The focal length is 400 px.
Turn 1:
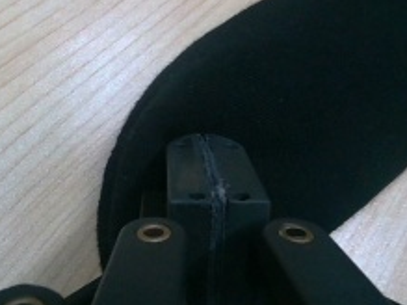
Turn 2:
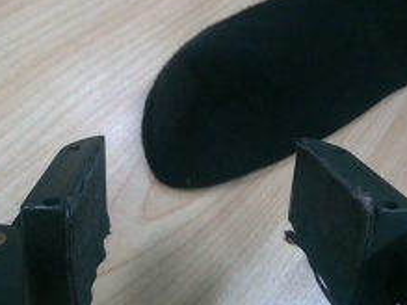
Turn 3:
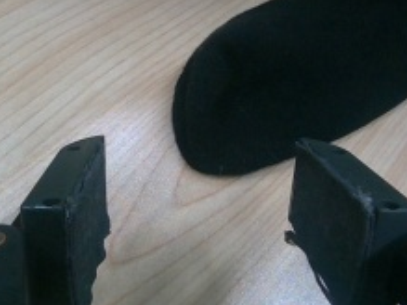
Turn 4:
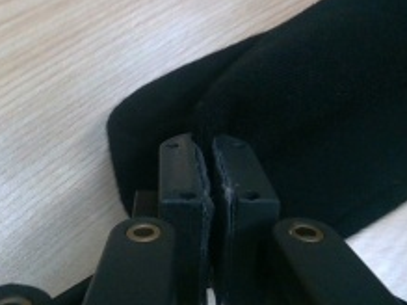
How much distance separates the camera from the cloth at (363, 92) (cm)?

14.7 centimetres

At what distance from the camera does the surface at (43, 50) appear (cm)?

13.9 centimetres

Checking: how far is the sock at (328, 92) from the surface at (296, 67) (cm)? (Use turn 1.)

1.3 centimetres

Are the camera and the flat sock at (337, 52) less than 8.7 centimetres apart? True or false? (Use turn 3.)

False

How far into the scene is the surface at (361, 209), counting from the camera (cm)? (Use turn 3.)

7.6 centimetres

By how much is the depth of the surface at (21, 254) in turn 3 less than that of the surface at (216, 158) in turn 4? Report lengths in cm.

3.3 centimetres

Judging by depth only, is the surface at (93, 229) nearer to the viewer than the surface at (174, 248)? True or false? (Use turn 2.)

True

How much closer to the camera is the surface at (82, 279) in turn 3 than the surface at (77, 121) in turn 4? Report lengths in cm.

5.6 centimetres

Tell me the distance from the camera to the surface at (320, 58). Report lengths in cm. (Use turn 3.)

18.0 centimetres

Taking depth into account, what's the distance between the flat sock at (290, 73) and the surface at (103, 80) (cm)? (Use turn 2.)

8.1 centimetres

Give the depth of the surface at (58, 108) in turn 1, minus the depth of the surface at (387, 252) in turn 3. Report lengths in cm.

4.0 centimetres

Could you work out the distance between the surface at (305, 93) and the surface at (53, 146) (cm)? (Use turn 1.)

8.1 centimetres

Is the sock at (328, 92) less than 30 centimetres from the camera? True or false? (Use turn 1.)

True

